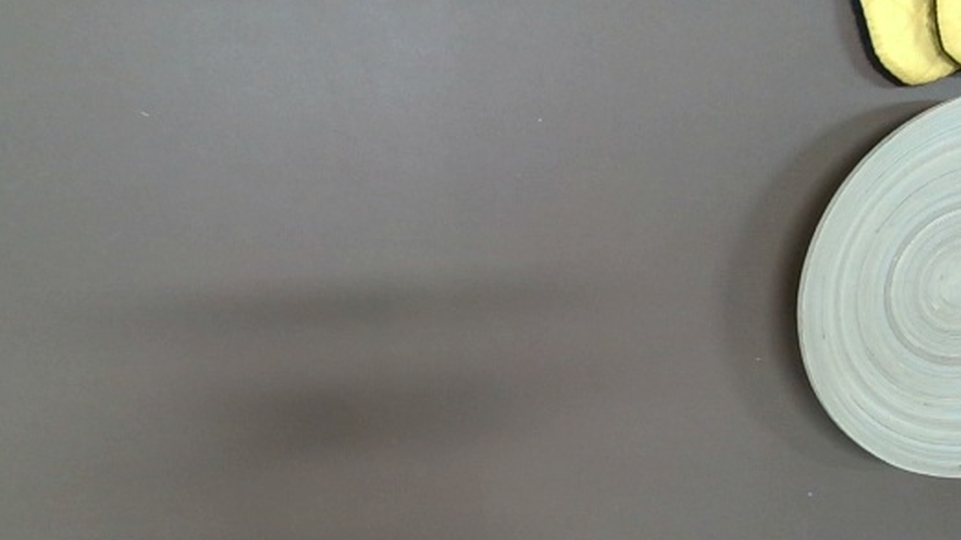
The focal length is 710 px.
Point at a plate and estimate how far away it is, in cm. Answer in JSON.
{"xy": [893, 278], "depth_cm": 53.7}
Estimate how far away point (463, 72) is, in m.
0.507
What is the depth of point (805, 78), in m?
0.522
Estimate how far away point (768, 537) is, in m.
0.594
